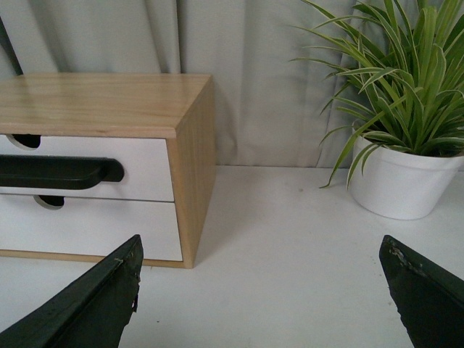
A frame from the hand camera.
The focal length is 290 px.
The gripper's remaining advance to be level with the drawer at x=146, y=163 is 19.7 centimetres.
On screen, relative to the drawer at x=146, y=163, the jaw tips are lower.
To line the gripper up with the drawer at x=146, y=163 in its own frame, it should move 10.0 centimetres to the left and 7.1 centimetres down.
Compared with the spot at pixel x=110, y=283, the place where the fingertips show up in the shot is higher.
